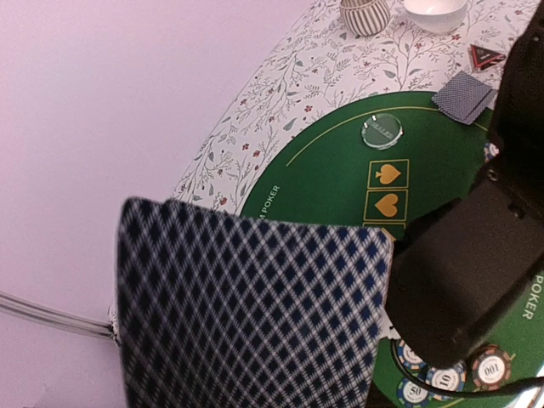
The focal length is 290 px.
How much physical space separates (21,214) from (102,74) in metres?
0.313

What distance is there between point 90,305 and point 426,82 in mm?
823

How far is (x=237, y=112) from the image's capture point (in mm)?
629

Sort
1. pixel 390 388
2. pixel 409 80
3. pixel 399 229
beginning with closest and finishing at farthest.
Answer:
pixel 390 388 → pixel 399 229 → pixel 409 80

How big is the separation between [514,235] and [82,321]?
0.762 metres

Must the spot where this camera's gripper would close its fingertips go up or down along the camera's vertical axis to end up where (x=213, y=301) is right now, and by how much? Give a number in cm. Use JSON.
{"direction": "up", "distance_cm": 3.3}

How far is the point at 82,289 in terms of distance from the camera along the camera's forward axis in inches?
21.49

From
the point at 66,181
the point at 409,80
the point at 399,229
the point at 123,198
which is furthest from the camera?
the point at 123,198

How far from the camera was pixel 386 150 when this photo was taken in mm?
379

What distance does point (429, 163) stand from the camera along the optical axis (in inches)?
13.16

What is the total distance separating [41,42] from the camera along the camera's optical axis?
1.138 ft

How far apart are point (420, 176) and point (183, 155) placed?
0.491 metres

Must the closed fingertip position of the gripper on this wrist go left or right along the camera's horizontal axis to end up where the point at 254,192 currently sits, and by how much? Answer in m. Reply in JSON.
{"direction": "left", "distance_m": 0.026}

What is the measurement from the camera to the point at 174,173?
0.630 m

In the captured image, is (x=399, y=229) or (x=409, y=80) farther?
(x=409, y=80)

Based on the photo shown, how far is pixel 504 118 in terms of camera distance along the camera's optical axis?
0.336 feet

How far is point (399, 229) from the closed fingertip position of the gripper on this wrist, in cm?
27.8

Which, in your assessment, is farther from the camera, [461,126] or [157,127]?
[157,127]

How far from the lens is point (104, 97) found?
470 mm

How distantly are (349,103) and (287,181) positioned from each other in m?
0.171

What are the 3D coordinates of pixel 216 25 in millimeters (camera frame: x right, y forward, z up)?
(-121, 565, 394)

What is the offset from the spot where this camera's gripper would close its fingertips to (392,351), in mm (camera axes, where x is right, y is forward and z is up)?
(127, 163, -106)

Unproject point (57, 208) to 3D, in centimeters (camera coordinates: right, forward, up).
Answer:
(-42.0, 46.7, -1.6)

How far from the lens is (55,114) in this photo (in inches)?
16.31

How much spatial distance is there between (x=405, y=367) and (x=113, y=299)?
2.097ft

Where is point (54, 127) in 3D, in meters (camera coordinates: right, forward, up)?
(-0.396, 0.421, 0.136)

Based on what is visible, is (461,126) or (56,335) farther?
(56,335)
